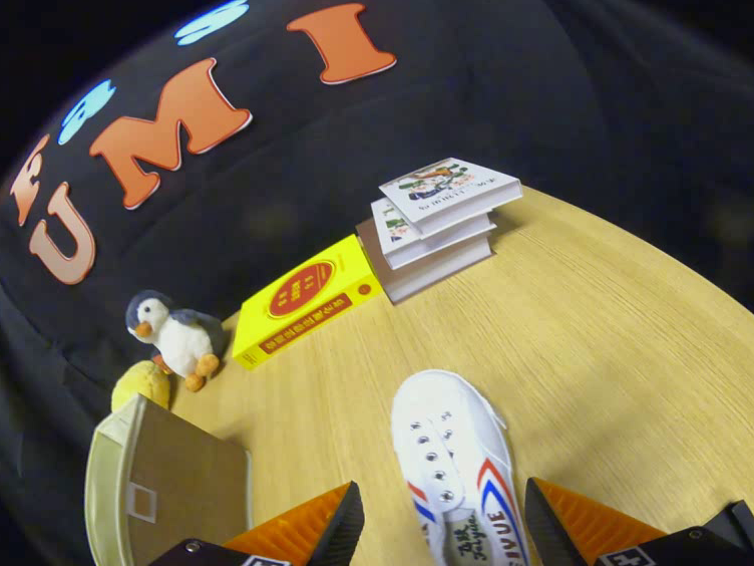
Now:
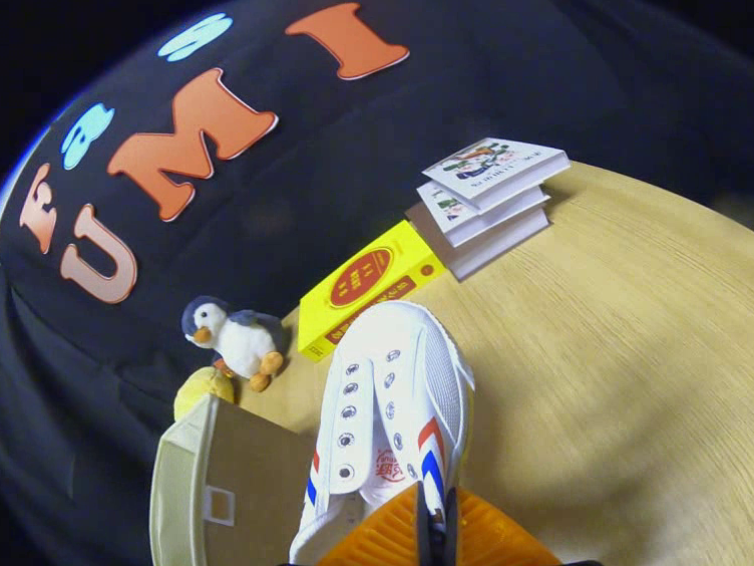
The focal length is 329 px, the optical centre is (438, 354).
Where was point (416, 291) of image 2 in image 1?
[350, 310]
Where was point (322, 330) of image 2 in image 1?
[257, 338]
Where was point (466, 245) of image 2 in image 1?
[405, 268]
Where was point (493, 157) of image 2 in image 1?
[449, 179]
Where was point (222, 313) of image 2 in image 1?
[164, 310]
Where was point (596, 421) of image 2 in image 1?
hidden
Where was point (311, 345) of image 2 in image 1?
[245, 352]
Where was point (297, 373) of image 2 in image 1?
[230, 379]
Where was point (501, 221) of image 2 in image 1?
[443, 247]
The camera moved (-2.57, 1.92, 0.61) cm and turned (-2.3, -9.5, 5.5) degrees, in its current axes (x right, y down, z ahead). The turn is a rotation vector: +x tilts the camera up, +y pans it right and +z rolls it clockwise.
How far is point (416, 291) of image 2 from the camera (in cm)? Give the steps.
Same point in image 1: (350, 310)
Lens distortion: too large to triangulate
Estimated depth: about 46.9 cm
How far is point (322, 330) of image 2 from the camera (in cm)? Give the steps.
Same point in image 1: (257, 338)
Lens distortion: too large to triangulate
Estimated depth: about 46.7 cm
